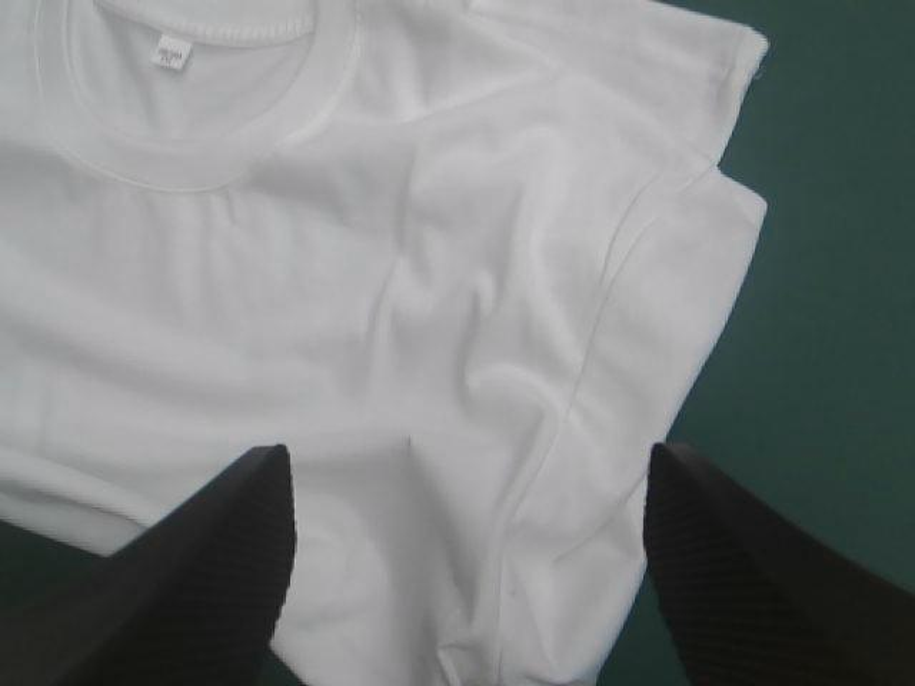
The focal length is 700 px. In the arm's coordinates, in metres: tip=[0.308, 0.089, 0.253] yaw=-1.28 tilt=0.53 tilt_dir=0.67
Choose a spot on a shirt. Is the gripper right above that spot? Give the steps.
Shirt: at (359, 257)
Spot straight below the gripper: (544, 442)
Offset right in the image ~ -0.081 m
Offset up in the image ~ 0.078 m
Image right, in the arm's axes = (cos(yaw), sin(yaw)) = (cos(-1.28), sin(-1.28)) = (0.287, -0.958)
Image up, in the arm's axes = (-sin(yaw), cos(yaw)) = (0.958, 0.287)
Move = offset right * image right + offset up * image up = -0.081 * (0.287, -0.958) + 0.078 * (0.958, 0.287) = (0.051, 0.100) m
New position = tip + move = (0.308, 0.089) + (0.051, 0.100) = (0.359, 0.189) m
Distance to move = sqrt(0.051**2 + 0.100**2) = 0.112 m
Lined up (within 0.02 m)? 0.112 >= 0.02, so no
